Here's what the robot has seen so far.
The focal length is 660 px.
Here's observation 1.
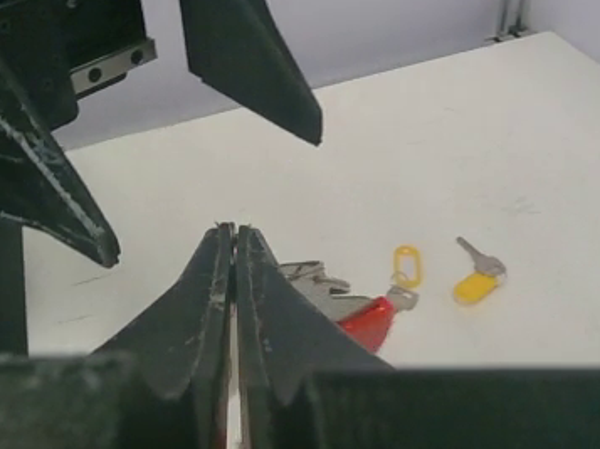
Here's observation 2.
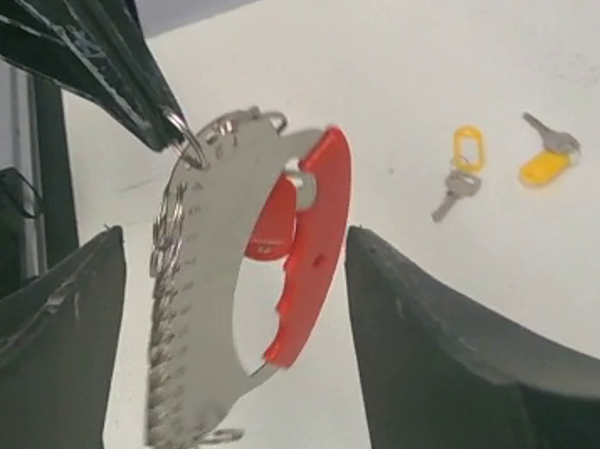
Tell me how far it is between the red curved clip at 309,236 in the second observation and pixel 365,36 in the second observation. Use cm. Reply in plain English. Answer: As the crow flies, the red curved clip at 309,236 in the second observation to pixel 365,36 in the second observation is 48.0 centimeters.
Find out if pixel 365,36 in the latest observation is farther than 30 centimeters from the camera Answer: Yes
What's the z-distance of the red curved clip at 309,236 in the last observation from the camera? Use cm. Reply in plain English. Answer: The photo places the red curved clip at 309,236 in the last observation at a depth of 22.2 centimeters.
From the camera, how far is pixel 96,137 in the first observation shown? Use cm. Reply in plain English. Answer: The photo places pixel 96,137 in the first observation shown at a depth of 83.6 centimeters.
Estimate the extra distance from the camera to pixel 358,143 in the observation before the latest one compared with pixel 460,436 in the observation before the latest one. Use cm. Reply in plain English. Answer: Subtracting the depth of pixel 460,436 in the observation before the latest one from that of pixel 358,143 in the observation before the latest one gives 69.6 centimeters.
